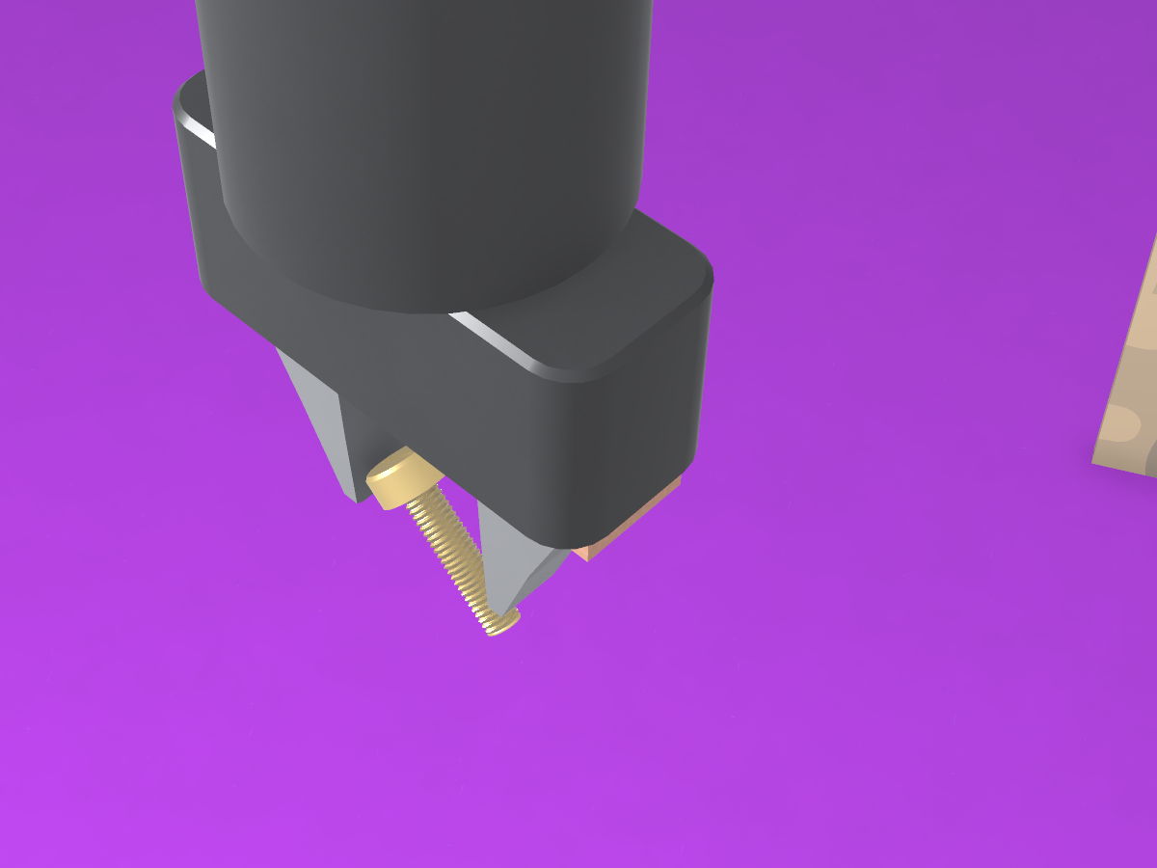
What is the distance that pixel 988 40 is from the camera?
2283 millimetres

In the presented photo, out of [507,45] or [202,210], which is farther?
[202,210]

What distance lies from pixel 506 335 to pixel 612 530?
4.5 cm

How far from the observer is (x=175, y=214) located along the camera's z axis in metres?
2.089

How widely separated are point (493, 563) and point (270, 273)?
6.8 cm

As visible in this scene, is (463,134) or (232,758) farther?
(232,758)

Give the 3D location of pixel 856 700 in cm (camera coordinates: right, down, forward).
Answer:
(23.0, 22.0, 170.0)

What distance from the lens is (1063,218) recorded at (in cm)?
209.0

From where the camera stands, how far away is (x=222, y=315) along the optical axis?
78.48 inches

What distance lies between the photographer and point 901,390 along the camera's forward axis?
6.337 ft

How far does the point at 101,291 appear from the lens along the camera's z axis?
201.5cm

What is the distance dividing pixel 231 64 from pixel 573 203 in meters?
0.053

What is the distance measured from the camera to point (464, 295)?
30.4 cm

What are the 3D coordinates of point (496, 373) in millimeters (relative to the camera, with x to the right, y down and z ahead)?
(-13, -9, 312)

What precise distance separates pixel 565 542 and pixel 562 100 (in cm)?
8.0

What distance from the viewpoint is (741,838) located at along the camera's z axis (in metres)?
1.613

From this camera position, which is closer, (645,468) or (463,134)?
(463,134)
